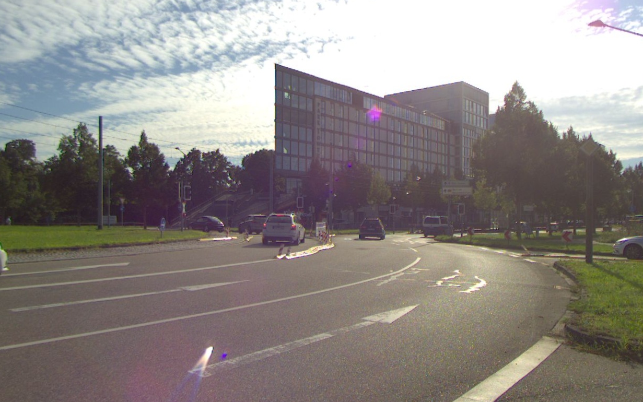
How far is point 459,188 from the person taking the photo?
43835 millimetres

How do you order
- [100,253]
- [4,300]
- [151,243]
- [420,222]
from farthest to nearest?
[420,222]
[151,243]
[100,253]
[4,300]

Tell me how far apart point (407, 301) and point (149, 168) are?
63.9 m

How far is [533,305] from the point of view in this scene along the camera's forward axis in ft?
28.8

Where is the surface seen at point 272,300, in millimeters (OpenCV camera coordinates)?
(-808, 1573, 8330)

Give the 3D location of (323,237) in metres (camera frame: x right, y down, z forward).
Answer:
(0.08, 1.87, 26.83)

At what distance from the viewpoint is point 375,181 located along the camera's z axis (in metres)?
75.8

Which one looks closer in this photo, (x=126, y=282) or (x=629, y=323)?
(x=629, y=323)

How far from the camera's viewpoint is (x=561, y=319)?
6.81 metres

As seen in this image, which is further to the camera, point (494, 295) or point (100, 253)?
point (100, 253)

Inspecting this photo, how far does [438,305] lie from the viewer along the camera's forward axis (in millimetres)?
8460

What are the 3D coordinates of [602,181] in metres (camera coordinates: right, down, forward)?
(34.65, -2.22, 64.37)

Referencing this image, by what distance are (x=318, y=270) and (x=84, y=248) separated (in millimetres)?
8237

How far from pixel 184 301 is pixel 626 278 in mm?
9116

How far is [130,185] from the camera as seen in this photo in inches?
2534

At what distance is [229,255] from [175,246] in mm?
3687

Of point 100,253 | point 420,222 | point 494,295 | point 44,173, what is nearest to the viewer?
point 494,295

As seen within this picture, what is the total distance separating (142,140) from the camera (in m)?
67.1

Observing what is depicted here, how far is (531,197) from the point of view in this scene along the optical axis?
2078 inches

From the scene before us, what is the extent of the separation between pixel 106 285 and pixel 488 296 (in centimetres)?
697

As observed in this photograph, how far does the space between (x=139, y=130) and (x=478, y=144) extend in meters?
43.0

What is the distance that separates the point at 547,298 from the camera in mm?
9476

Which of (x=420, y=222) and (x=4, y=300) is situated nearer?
(x=4, y=300)
